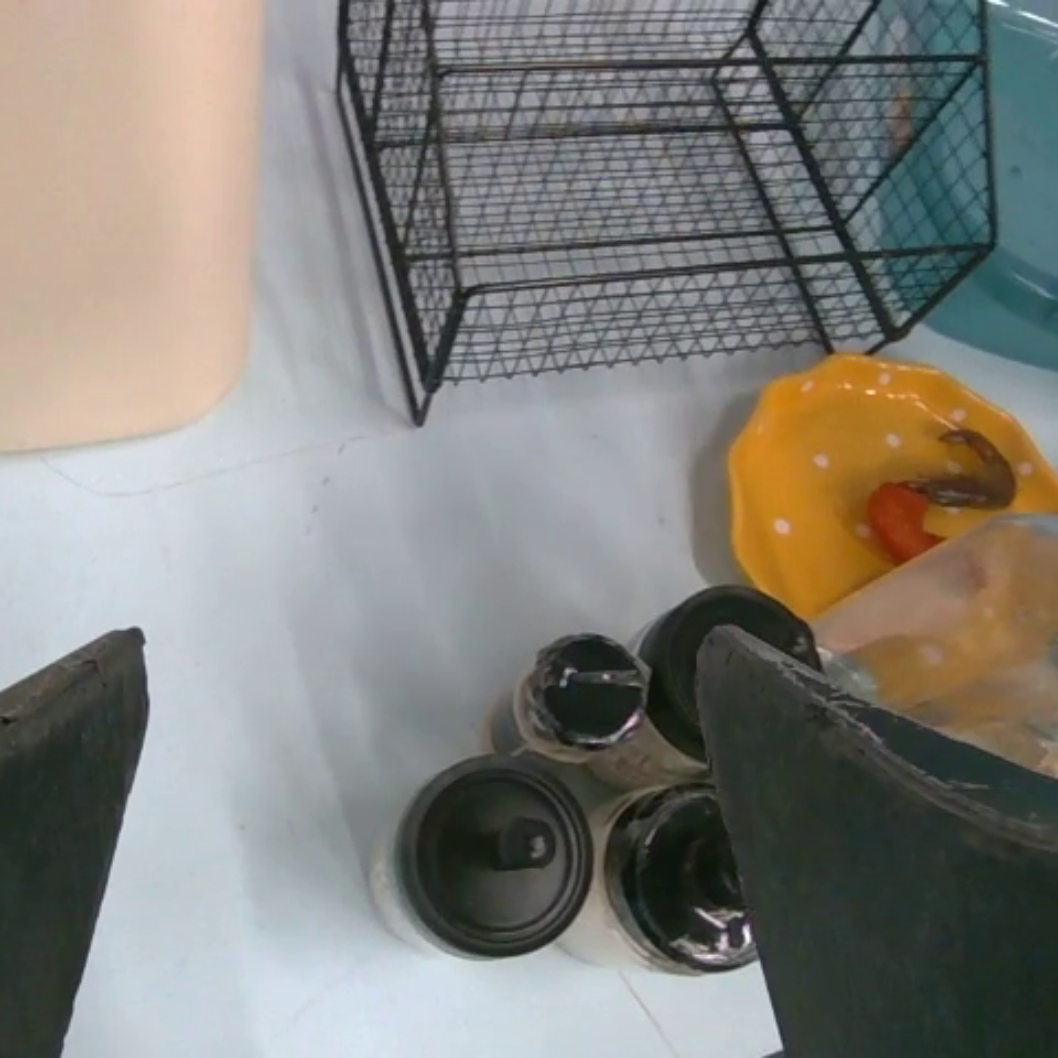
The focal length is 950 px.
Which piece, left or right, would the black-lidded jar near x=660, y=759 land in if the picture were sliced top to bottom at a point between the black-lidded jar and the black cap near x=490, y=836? Right
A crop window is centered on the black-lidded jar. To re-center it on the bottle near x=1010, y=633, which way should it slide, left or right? Right
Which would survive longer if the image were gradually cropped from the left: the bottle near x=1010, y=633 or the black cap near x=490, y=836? The bottle
